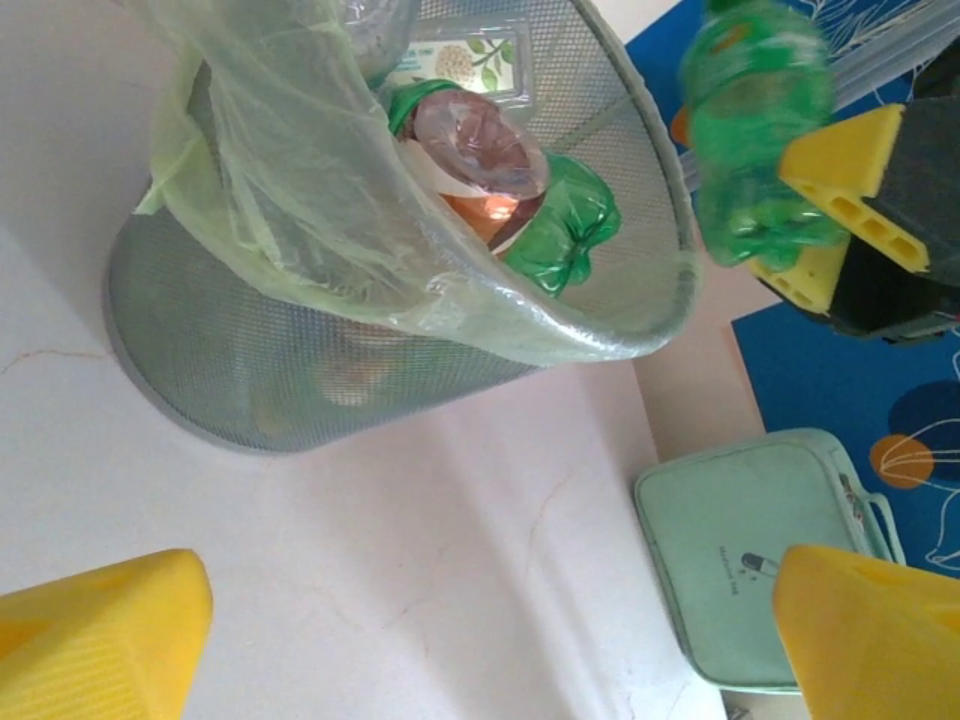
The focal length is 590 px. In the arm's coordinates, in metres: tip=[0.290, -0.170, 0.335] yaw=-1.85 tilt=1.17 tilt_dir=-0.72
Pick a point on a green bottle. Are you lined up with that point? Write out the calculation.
Green bottle: at (755, 74)
Where the gripper would land if lowered vertically: (34, 668)
Offset right in the image: about 0.123 m
Offset up in the image: about 0.216 m
Image right, in the arm's axes = (cos(yaw), sin(yaw)) = (cos(-1.85), sin(-1.85)) = (-0.276, -0.961)
Image up, in the arm's axes = (-sin(yaw), cos(yaw)) = (0.961, -0.276)
Move = offset right * image right + offset up * image up = 0.123 * (-0.276, -0.961) + 0.216 * (0.961, -0.276) = (0.174, -0.178) m
Target = tip + move = (0.290, -0.170) + (0.174, -0.178) = (0.464, -0.348) m
Length of the move = sqrt(0.174^2 + (-0.178)^2) = 0.249 m
Lined up (within 0.02 m)? 0.249 >= 0.02, so no
